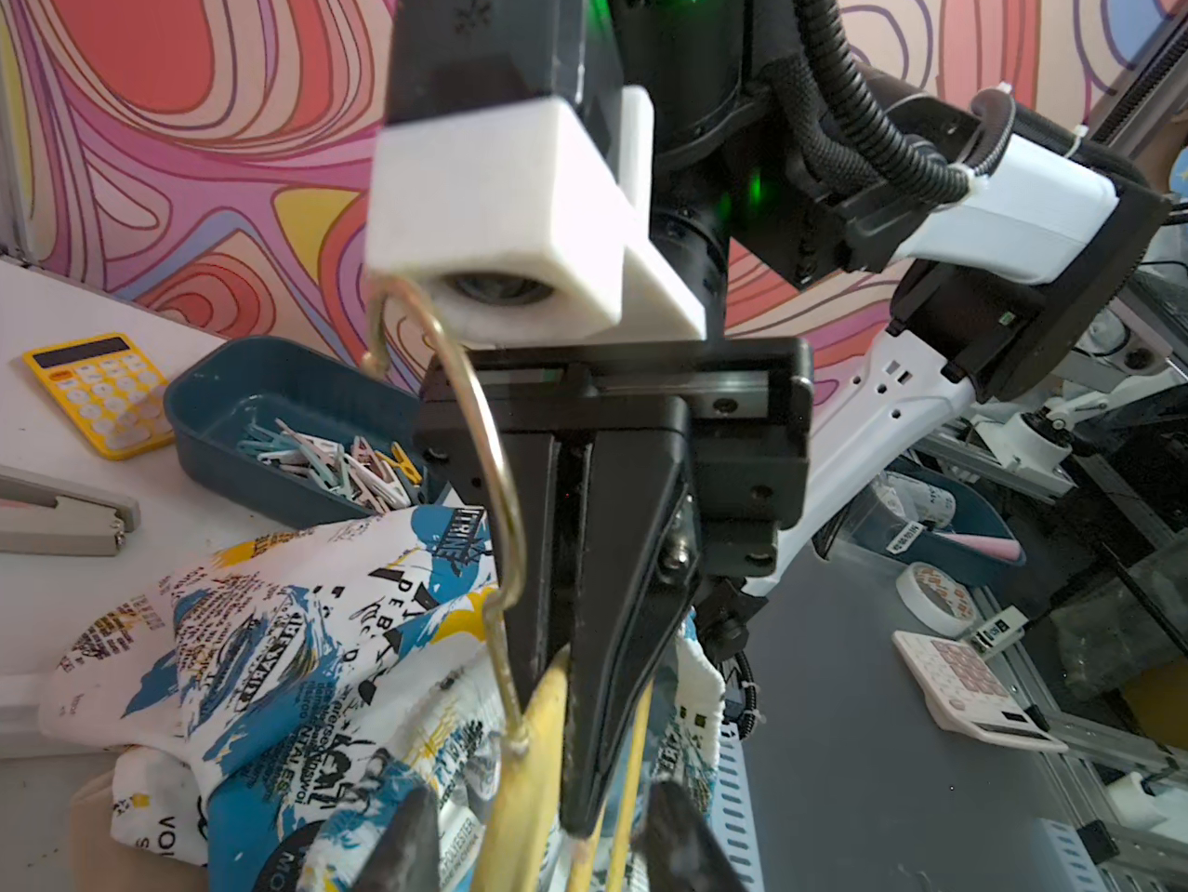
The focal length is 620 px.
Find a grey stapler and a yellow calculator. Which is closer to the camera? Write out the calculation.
Grey stapler: at (71, 519), depth ≈ 45.5 cm
Yellow calculator: at (101, 379), depth ≈ 57.1 cm
Comparison: 45.5 < 57.1
Answer: grey stapler
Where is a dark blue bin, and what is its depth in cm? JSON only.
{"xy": [263, 379], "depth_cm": 63.4}
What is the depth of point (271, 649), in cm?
28.1
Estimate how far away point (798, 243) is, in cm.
22.5
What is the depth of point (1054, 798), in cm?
62.9
